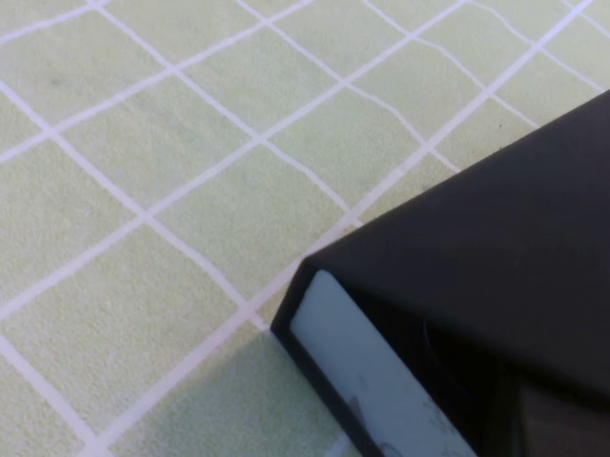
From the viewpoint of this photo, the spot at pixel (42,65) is 0.18 m away.
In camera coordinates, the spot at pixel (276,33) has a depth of 0.22 m.
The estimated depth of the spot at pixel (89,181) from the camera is 0.16 m.
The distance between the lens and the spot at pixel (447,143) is 0.21 m.
